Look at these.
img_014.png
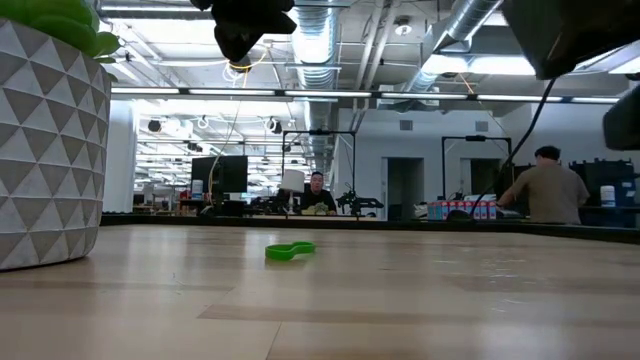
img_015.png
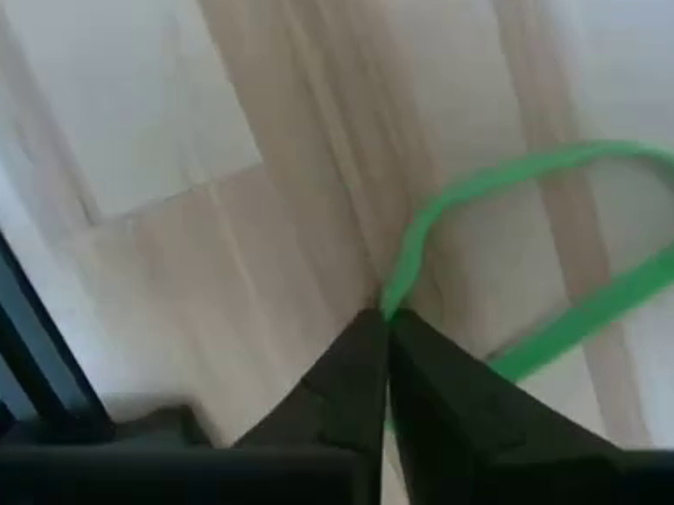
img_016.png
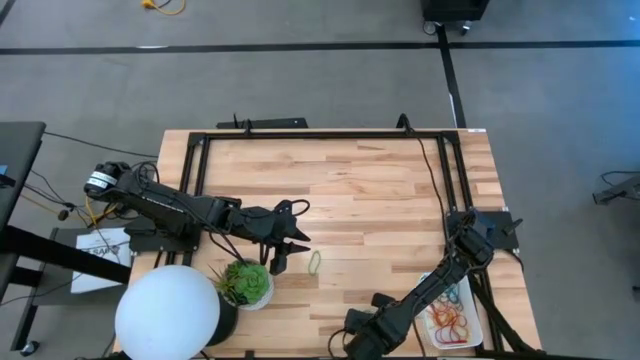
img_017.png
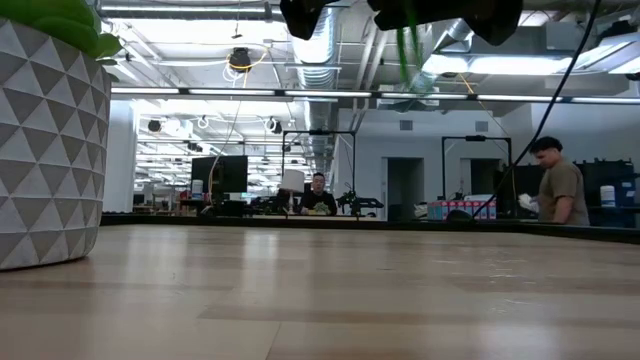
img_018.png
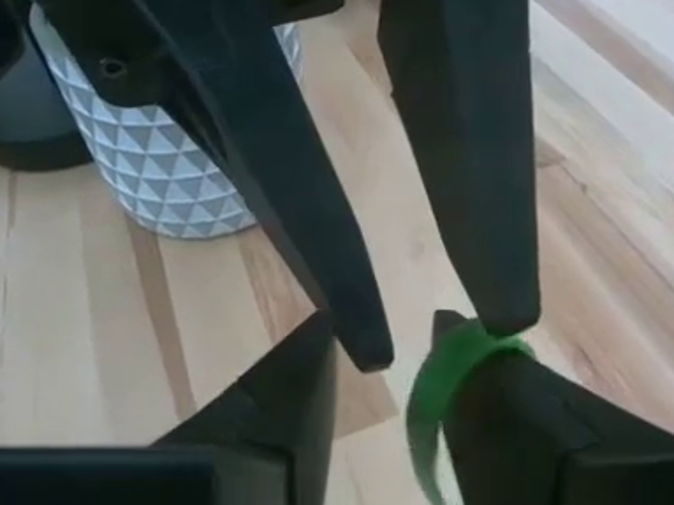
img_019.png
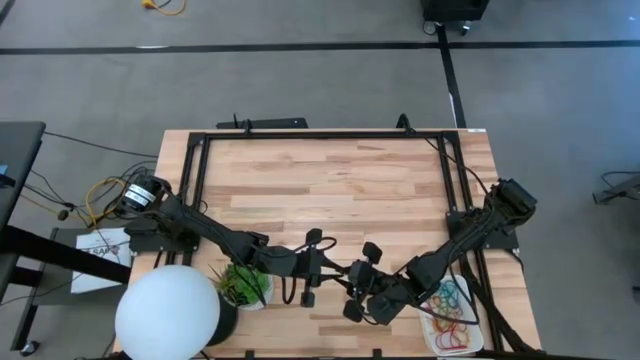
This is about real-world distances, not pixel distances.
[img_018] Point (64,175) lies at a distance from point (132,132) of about 13.6 cm.
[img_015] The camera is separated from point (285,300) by 9.8 cm.
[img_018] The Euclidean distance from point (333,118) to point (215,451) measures 38.7 cm.
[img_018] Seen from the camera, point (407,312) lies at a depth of 30.6 cm.
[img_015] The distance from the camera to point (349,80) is 8.3 cm.
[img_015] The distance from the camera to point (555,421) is 6.6 cm.
